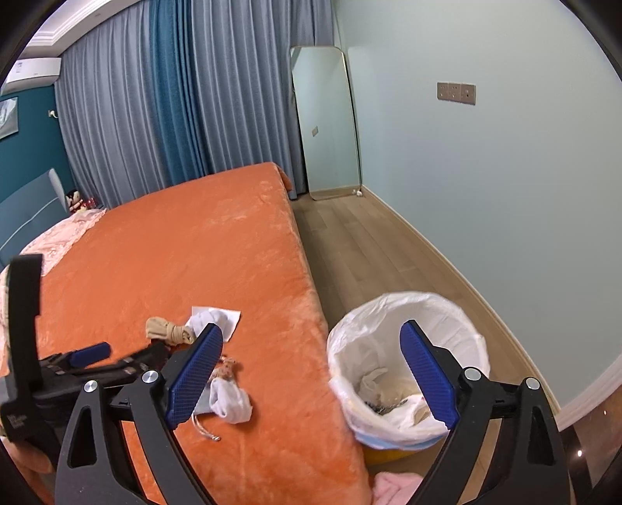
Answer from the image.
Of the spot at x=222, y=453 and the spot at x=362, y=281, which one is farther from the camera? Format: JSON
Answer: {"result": "spot at x=362, y=281"}
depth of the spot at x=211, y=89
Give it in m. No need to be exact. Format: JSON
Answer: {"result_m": 1.5}
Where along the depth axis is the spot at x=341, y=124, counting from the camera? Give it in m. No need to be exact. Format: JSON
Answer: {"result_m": 1.9}
